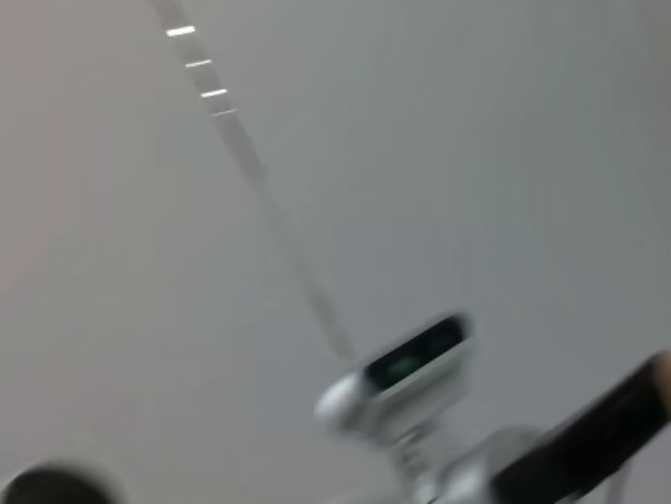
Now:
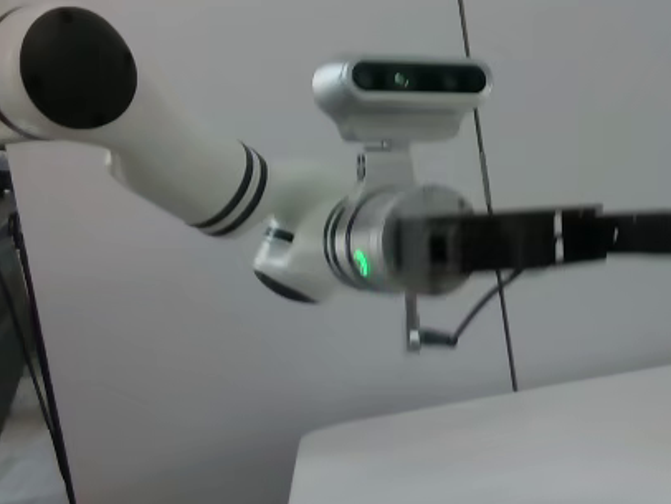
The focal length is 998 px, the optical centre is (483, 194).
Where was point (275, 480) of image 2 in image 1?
out of view
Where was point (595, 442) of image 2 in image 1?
out of view
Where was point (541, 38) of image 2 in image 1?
[423, 313]
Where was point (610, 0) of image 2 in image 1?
[476, 260]
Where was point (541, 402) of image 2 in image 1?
out of view
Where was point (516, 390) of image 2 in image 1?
out of view
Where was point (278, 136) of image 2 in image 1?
[201, 483]
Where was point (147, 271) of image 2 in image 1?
out of view
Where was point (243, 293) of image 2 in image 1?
out of view
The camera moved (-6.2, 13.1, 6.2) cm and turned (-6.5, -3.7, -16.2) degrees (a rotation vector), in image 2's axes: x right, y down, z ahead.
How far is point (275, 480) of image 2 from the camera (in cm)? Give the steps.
Same point in image 1: out of view, so can't triangulate
Depth ≈ 88.9 cm
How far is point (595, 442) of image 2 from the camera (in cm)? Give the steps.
Same point in image 1: out of view, so can't triangulate
Depth ≈ 75.7 cm
